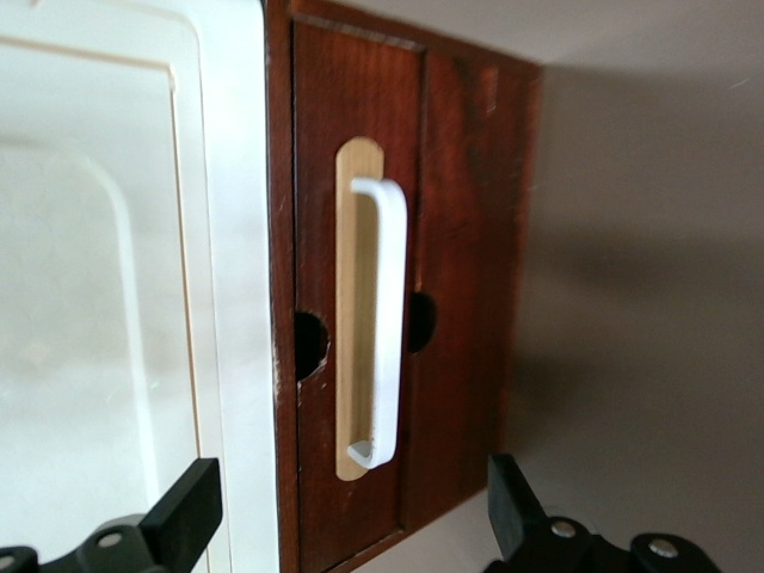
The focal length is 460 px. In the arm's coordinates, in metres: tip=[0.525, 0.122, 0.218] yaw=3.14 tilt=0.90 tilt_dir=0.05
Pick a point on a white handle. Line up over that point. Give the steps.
White handle: pixel (375, 453)
Going straight down, the gripper lands at: (634, 326)
Error right in the image ≈ -0.073 m
Error up in the image ≈ -0.063 m
Image right, in the arm's axes = (cos(yaw), sin(yaw)) = (cos(3.14), sin(3.14)) = (-1.000, 0.002)
Image up, in the arm's axes = (-sin(yaw), cos(yaw)) = (-0.002, -1.000)
Move = error right × image right + error up × image up = -0.073 × (-1.000, 0.002) + (-0.063) × (-0.002, -1.000) = (0.073, 0.063) m
Target = tip + move = (0.525, 0.122) + (0.073, 0.063) = (0.598, 0.185) m
Length of the move = √(0.073² + 0.063²) = 0.096 m
Lined up before moving (within 0.02 m)? 0.096 ≥ 0.02, so no
